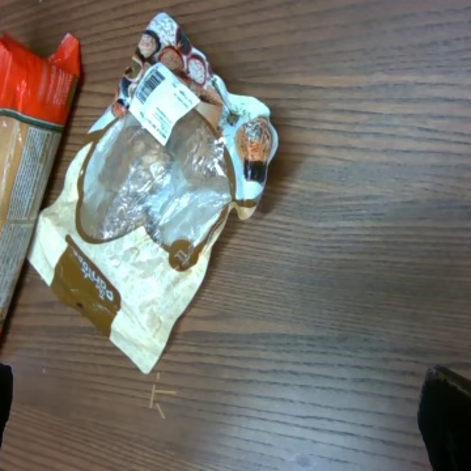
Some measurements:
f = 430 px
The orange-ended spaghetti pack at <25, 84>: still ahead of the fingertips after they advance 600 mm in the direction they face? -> no
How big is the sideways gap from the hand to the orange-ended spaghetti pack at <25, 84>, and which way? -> left by 5.3 in
